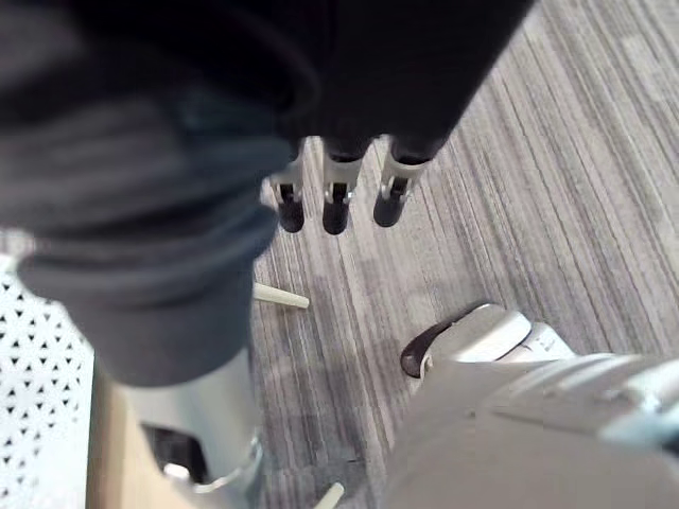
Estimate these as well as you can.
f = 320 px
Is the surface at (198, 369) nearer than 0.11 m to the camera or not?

yep

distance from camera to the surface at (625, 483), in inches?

The camera is 3.9 in from the surface at (625, 483).

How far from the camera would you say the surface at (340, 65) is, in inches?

Close to 2.1 in.

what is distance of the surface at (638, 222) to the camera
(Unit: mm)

That's 482 mm.

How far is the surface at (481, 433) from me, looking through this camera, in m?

About 0.148 m.

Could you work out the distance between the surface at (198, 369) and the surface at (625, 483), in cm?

approx 13.4 cm

